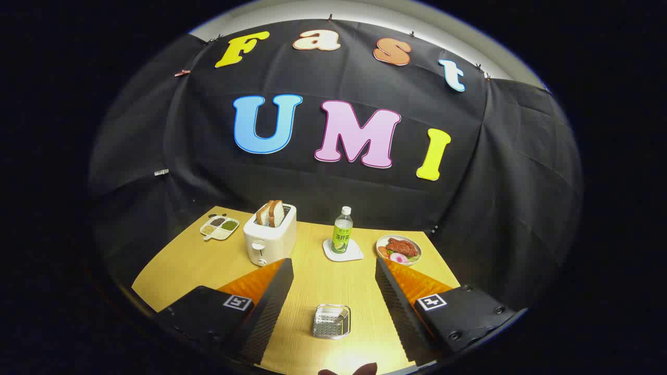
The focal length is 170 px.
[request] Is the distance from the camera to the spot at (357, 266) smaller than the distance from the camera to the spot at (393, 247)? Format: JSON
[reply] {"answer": true}
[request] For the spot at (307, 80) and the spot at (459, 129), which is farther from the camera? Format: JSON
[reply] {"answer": "spot at (459, 129)"}
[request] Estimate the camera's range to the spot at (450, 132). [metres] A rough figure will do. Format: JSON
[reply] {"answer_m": 0.66}
